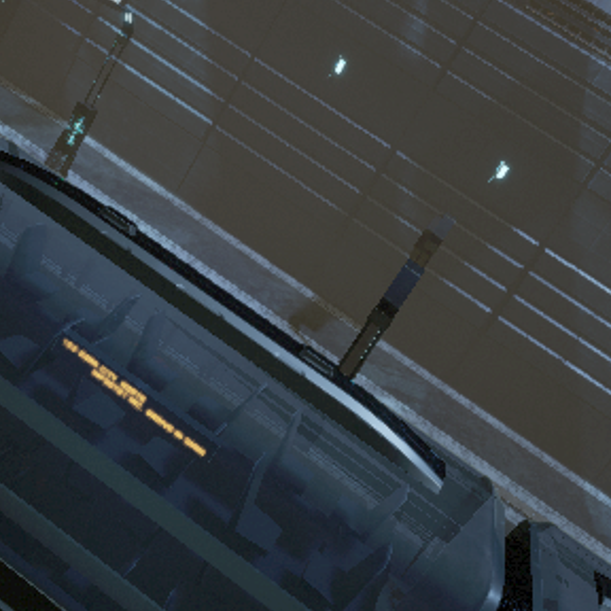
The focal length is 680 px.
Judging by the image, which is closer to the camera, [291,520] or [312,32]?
[291,520]

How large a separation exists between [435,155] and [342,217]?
391 cm

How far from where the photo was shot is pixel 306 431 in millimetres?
12089

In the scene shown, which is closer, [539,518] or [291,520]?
[291,520]

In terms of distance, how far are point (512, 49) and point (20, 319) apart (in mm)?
17590

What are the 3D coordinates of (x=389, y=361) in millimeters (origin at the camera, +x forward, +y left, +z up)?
(23116, -2909, -1737)

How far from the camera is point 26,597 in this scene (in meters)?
7.71

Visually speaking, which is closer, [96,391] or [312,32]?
[96,391]

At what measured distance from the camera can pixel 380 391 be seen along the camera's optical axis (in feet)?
68.5

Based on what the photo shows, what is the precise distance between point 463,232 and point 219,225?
8.94m

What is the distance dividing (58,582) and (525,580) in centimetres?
503

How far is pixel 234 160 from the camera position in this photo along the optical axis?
2430 cm

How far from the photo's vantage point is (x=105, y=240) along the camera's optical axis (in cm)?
770

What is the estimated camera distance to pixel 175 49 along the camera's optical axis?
78.5 feet

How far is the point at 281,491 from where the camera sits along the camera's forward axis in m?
8.81

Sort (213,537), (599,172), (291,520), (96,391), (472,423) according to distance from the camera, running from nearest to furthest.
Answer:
1. (213,537)
2. (96,391)
3. (291,520)
4. (599,172)
5. (472,423)

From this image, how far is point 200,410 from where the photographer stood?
874cm

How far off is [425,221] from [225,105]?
8376 mm

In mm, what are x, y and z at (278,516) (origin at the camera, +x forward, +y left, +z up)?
(8622, 257, -2424)

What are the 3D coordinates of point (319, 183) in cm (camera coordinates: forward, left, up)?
(2360, -55, 440)

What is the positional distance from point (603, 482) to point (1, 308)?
2100 cm

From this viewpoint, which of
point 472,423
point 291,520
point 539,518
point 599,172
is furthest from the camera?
point 472,423

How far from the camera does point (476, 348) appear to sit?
23.6 metres
